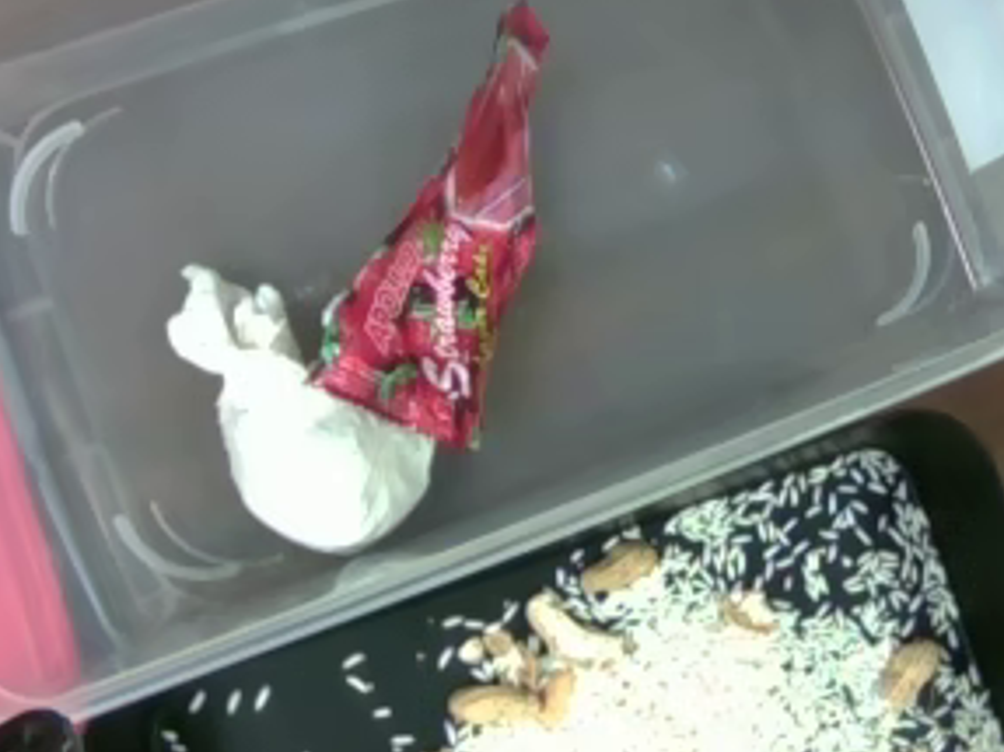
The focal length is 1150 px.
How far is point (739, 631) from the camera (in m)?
0.351
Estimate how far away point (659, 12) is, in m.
0.377
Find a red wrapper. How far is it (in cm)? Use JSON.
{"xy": [418, 309], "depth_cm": 32.4}
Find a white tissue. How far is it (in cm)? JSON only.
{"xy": [327, 463], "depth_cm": 30.5}
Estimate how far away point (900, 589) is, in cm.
36.2
